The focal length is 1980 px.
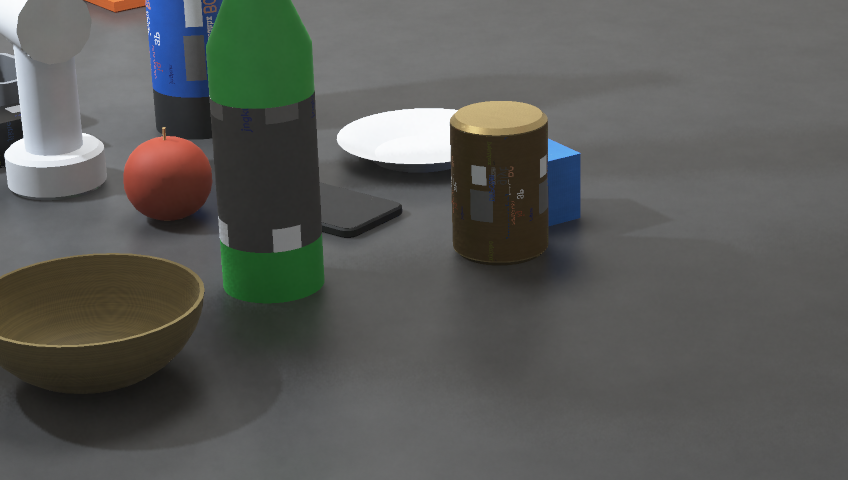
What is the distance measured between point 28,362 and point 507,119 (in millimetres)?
416

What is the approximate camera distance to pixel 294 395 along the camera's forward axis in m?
1.31

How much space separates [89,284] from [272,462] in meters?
0.25

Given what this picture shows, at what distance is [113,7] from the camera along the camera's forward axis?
7.250 ft

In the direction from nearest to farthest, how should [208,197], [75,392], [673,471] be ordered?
[673,471] → [75,392] → [208,197]

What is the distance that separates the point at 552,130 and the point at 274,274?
0.44m

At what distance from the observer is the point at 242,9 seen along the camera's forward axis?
4.539 ft

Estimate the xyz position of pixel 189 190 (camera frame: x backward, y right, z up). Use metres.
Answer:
(-1.582, -0.187, 0.040)

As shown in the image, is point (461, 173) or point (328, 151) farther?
point (328, 151)

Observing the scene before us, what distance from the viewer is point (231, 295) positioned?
146.5 cm

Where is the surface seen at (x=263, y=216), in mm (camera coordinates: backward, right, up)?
(-1425, -116, 17)

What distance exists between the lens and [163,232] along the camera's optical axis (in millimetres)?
1589

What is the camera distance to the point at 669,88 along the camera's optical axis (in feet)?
6.23

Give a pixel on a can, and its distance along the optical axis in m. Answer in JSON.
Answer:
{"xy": [499, 182], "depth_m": 1.475}

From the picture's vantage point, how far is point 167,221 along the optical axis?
161.1 centimetres

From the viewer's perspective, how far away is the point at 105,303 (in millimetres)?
1402

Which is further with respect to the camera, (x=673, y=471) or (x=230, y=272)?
(x=230, y=272)

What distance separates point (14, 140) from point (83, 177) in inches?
4.45
